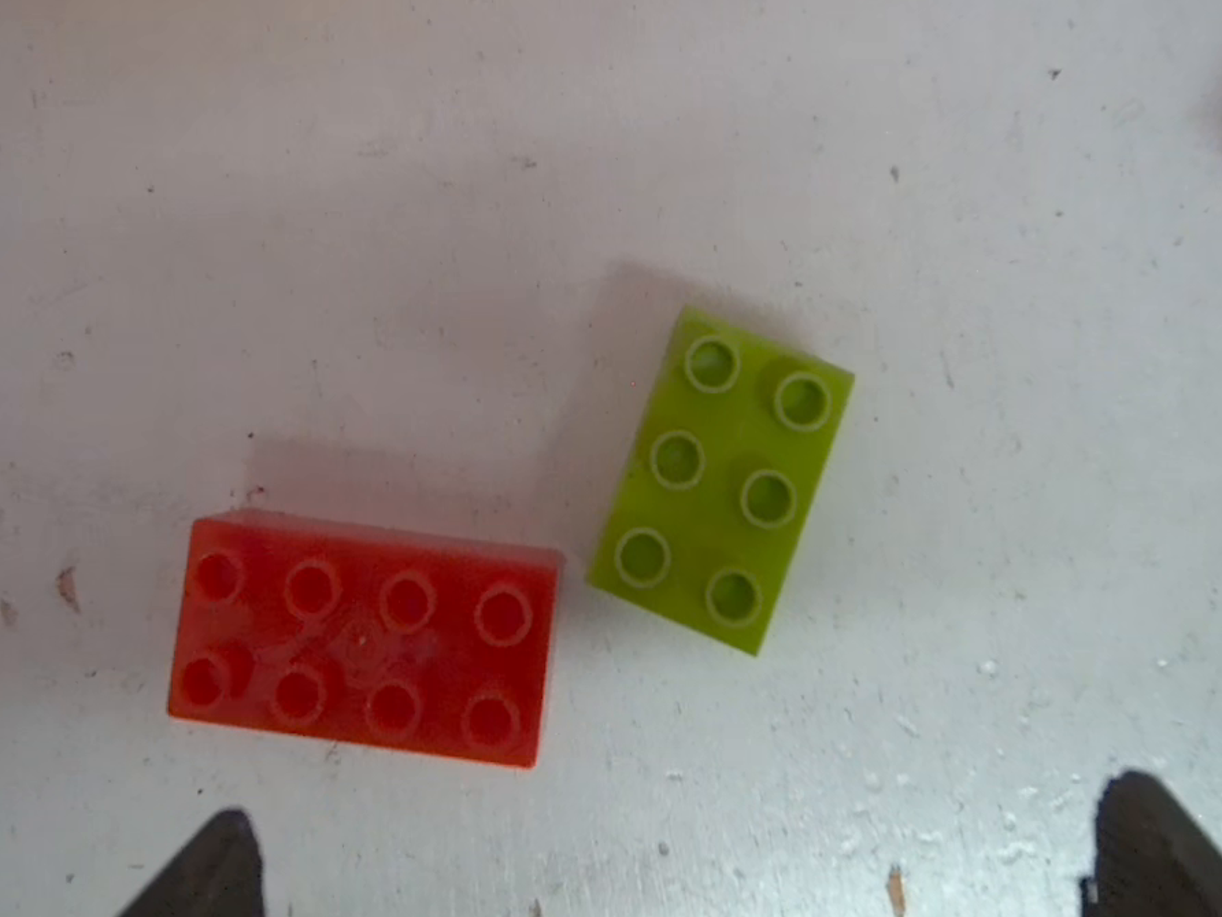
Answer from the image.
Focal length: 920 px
If this photo were printed on thin paper and viewed from the front, which side would the red lego near (367, 639) be on, right or left?
left
Would shifting the red lego near (367, 639) a little to the right in the picture bring it closer to the green lego near (724, 481) there?
yes
